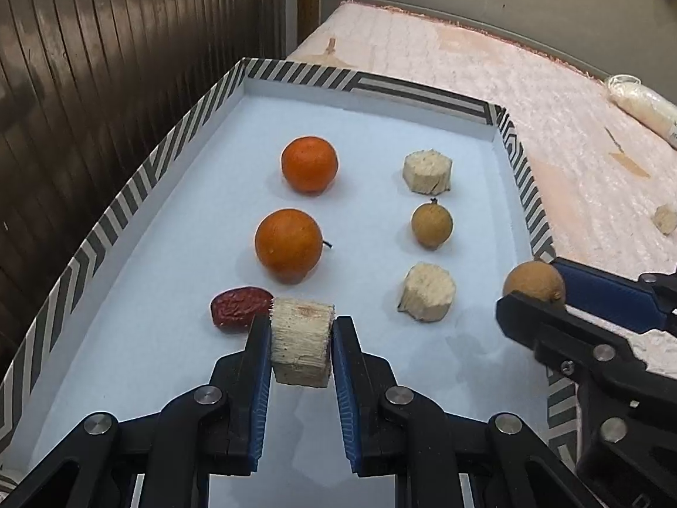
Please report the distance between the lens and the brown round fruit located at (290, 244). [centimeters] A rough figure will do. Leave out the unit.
16
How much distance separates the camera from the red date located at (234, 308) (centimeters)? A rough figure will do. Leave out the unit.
15
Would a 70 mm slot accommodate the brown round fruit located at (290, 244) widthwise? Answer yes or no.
yes
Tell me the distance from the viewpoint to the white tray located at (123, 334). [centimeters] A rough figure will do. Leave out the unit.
15
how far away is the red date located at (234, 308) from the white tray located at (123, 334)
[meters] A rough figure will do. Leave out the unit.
0.06
